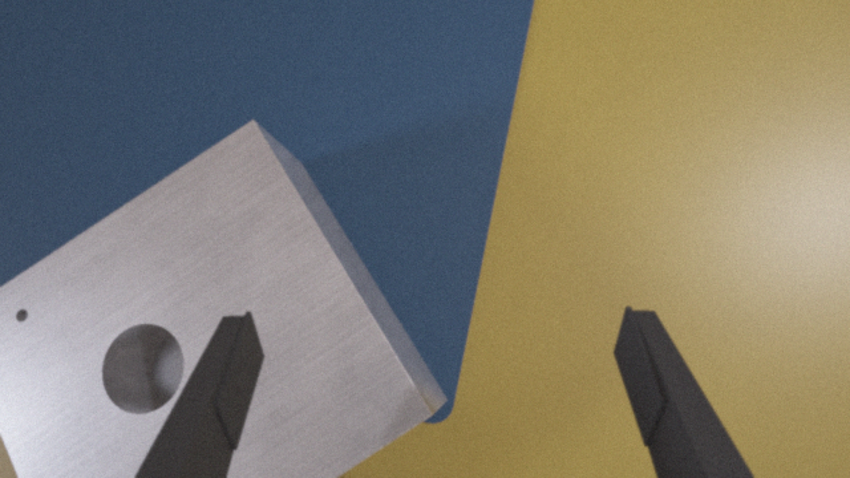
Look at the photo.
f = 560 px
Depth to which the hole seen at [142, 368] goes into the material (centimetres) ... 3.0
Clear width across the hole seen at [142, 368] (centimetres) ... 3.1
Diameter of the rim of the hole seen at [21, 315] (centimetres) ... 0.5
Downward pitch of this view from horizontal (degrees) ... 77
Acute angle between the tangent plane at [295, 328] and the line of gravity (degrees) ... 90
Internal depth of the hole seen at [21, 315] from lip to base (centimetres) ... 0.4
